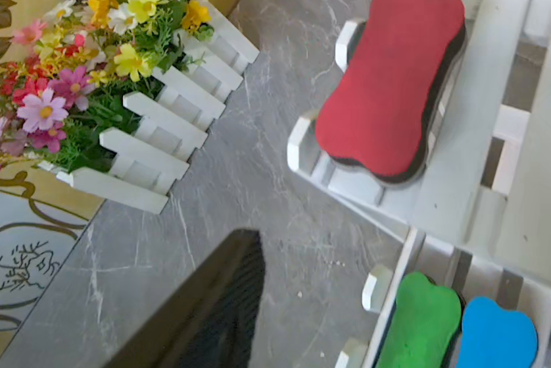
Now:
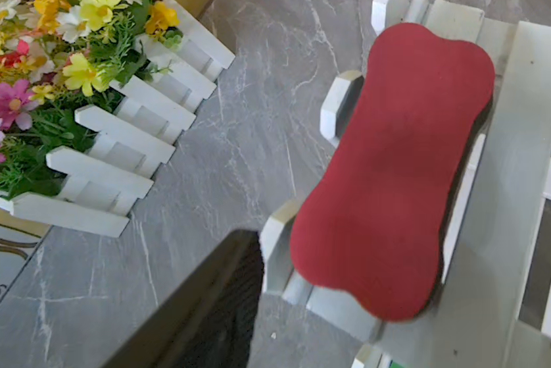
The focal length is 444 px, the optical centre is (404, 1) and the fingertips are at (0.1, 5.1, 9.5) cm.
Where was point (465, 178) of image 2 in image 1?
[445, 86]
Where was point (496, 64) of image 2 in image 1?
[467, 8]
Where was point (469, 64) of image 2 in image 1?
[447, 6]
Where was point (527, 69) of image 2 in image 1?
[493, 13]
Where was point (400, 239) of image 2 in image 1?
[394, 125]
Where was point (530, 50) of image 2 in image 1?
out of view
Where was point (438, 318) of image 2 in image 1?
[423, 183]
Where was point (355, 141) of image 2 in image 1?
[360, 63]
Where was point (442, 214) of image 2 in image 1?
[424, 106]
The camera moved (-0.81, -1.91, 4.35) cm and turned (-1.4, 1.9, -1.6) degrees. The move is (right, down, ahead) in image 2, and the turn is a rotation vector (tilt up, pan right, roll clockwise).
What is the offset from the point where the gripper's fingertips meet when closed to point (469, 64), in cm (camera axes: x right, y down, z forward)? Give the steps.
In image 1: (447, 6)
Lens distortion: small
Without the rotation = (447, 6) rotated by (1.4, -1.9, 1.6) degrees = (432, -4)
Parallax in y = -4 − 64 = -68 px
Pixels from centre = -4 − 1 = -5 px
Depth = (focal length × move down − pixels from centre × move ahead) / parallax = (444 × (-1.91) − (-5) × 4.35) / (-68) = (-848.04 − (-21.75)) / (-68) = -826.29 / (-68) = 12.2 cm
Right of the camera = (x − centre x) × depth / focal length = (469 − 404) × 12.2 / 444 = 1.8 cm
Down from the camera = (y − centre y) × depth / focal length = (64 − 1) × 12.2 / 444 = 1.7 cm
Offset = (right, down, depth) − fingertips = (1.8, 1.7, 12.2) − (0.1, 5.1, 9.5) = (1.7, -3.4, 2.7) cm
Between the fingers? no
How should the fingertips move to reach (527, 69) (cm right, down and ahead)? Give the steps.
In image 1: (493, 13)
Lens distortion: small
Without the rotation = (493, 13) rotated by (1.4, -1.9, 1.6) degrees = (478, 4)
Parallax in y = 4 − 69 = -65 px
Pixels from centre = 4 − 1 = 3 px
Depth = (focal length × move down − pixels from centre × move ahead) / parallax = (444 × (-1.91) − 3 × 4.35) / (-65) = (-848.04 − 13.05) / (-65) = -861.09 / (-65) = 13.2 cm
Right of the camera = (x − centre x) × depth / focal length = (527 − 404) × 13.2 / 444 = 3.7 cm
Down from the camera = (y − centre y) × depth / focal length = (69 − 1) × 13.2 / 444 = 2.0 cm
Offset = (right, down, depth) − fingertips = (3.7, 2.0, 13.2) − (0.1, 5.1, 9.5) = (3.6, -3.1, 3.7) cm
Between the fingers? no
